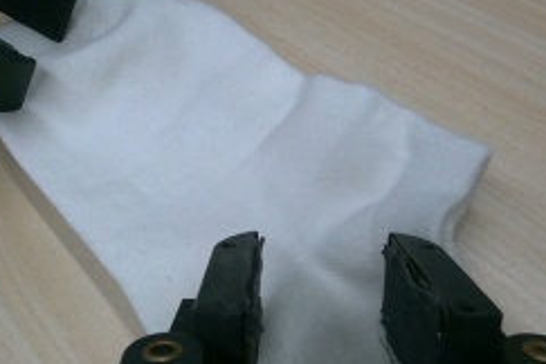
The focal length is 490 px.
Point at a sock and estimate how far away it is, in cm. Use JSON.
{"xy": [232, 151], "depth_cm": 13.1}
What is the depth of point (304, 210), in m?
0.11
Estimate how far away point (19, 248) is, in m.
0.14
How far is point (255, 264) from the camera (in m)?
0.09
